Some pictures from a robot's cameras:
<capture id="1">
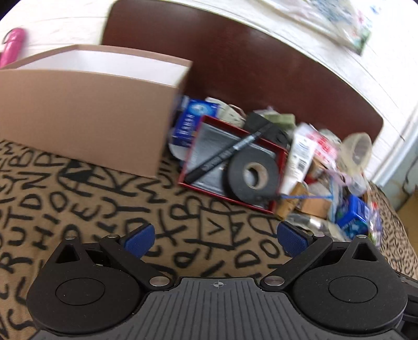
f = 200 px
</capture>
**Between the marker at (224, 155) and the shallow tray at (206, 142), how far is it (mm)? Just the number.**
35

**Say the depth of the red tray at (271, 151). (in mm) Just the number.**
292

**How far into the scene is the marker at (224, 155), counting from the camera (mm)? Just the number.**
253

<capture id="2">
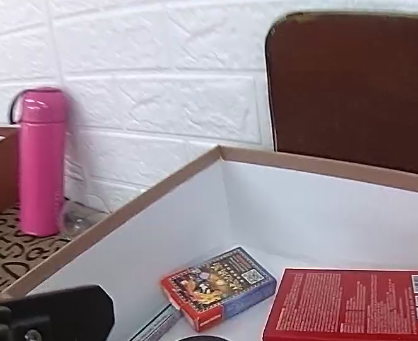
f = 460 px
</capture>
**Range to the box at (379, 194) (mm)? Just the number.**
381

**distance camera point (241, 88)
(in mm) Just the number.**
459

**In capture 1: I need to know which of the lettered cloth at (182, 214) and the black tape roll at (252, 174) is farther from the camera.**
black tape roll

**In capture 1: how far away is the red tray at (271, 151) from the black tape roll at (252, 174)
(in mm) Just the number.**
52

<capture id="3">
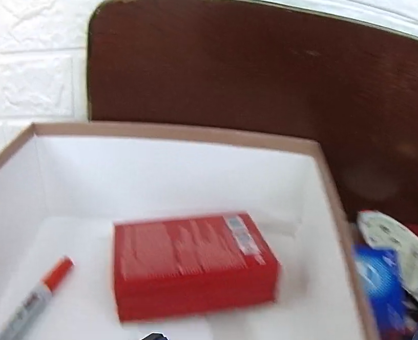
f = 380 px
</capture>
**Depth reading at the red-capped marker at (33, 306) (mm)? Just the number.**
315

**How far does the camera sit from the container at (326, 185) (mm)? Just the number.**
308

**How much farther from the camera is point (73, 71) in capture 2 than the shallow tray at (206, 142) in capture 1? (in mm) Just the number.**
330

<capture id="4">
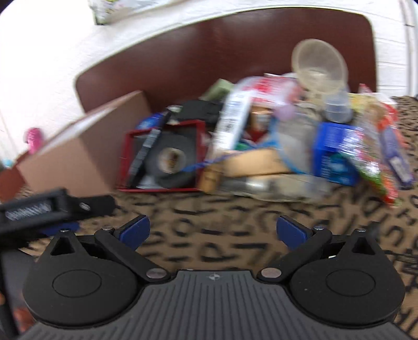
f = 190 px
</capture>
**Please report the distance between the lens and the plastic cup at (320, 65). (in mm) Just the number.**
242

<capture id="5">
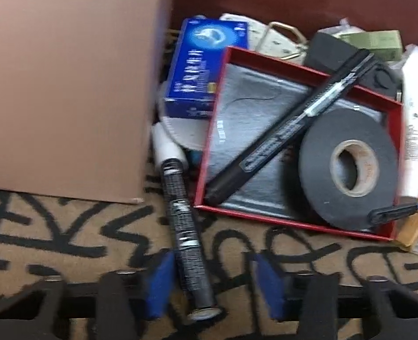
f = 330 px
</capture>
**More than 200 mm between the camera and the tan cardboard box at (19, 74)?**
No

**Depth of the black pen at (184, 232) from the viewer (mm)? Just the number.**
164

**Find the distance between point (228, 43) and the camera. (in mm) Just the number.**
255

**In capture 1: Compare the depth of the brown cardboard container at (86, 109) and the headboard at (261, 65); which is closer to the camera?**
brown cardboard container

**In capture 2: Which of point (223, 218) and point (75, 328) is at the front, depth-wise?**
point (75, 328)

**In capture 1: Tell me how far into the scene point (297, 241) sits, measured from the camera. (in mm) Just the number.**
108

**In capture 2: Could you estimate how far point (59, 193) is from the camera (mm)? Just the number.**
626

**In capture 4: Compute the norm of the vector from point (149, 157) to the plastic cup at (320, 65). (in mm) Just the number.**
302

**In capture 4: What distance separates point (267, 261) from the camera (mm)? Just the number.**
158

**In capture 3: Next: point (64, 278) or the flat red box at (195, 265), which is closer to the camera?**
flat red box at (195, 265)

